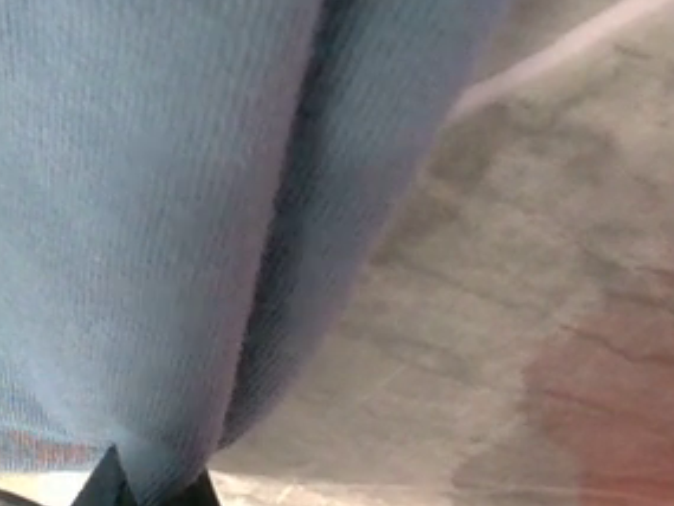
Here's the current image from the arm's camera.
Pixel column 639, row 294 lies at roughly 0.100 meters from the camera.
Pixel column 60, row 266 lies at roughly 0.095 meters from the camera.
Pixel column 86, row 237 lies at roughly 0.091 meters from the camera.
Pixel column 601, row 254 lies at roughly 0.097 meters from the camera.
Pixel column 592, row 500 lies at roughly 0.134 meters from the camera.
Pixel column 632, row 485 lies at roughly 0.129 meters from the camera.
The depth of pixel column 431, row 280 is 0.104 meters.
The straight-line distance between pixel column 86, row 237 and pixel column 639, row 294 is 0.056 meters.
